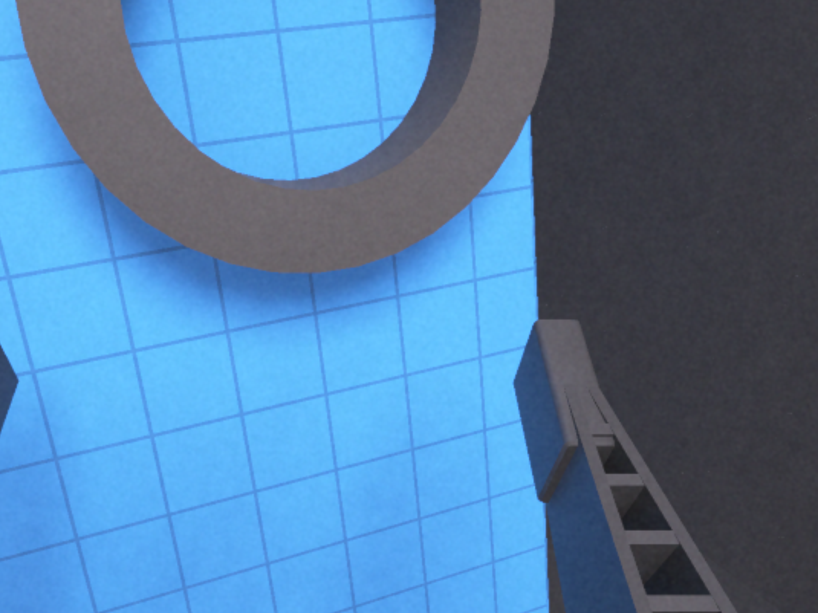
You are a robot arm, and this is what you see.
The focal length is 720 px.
(1) Does the roll of tape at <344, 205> lie closer than 0.09 m to the tips of the claw?
[A] No
[B] Yes
Solution: [B] Yes
(2) Is the closest approach of the TCP's axis to the spot at <51, 309> within 0.04 m?
[A] No
[B] Yes
Solution: [A] No
(3) Going 0.45 m along the direction the fingers point: short of the spot at <636, 158> still?
[A] No
[B] Yes
Solution: [A] No
(4) Does the spot at <636, 158> sit on the left-hand side of the gripper in this picture?
[A] Yes
[B] No
Solution: [B] No
(5) Is the spot at <800, 240> rightward of where the gripper currently is?
[A] No
[B] Yes
Solution: [B] Yes
(6) From this vantage point, how far off is the spot at <51, 309>?
[A] 0.46 m
[B] 0.28 m
[C] 0.10 m
[D] 0.17 m
Solution: [D] 0.17 m
